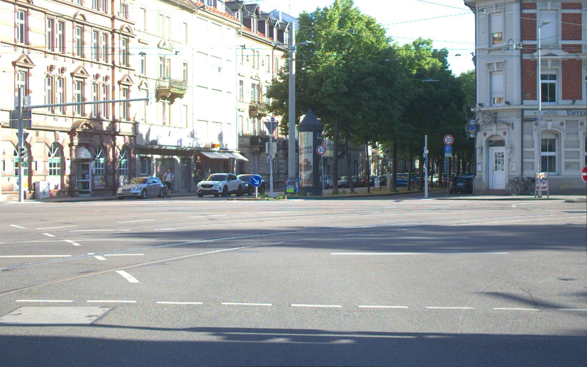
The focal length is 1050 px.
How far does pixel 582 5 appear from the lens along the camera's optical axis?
57.5m

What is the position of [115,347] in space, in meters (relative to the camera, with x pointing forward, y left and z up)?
(8.33, 1.40, -1.33)

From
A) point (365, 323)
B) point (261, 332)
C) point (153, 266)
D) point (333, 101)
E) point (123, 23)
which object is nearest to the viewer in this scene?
point (261, 332)

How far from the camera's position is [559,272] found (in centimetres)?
1444

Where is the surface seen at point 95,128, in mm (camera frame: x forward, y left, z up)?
(68488, 12839, 3338)

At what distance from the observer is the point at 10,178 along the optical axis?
59.3 metres

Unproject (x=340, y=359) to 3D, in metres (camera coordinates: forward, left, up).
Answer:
(8.13, -0.38, -1.38)

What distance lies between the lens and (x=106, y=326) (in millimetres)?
9224

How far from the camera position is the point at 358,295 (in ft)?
38.9

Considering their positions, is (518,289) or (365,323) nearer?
(365,323)

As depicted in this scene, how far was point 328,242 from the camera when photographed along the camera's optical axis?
1903 centimetres

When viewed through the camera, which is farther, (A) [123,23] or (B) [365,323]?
(A) [123,23]

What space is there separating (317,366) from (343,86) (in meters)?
60.8

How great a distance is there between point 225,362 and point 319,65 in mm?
59935

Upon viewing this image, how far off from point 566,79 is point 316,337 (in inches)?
2018

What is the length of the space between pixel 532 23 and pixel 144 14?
30914 mm

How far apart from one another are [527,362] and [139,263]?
313 inches

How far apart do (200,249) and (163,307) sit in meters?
6.86

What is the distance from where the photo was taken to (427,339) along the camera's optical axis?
8.96 m

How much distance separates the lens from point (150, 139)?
7749cm

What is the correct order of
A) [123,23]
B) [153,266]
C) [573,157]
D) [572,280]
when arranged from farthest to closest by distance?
[123,23]
[573,157]
[153,266]
[572,280]

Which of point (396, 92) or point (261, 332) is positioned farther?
point (396, 92)

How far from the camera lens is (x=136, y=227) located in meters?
23.5
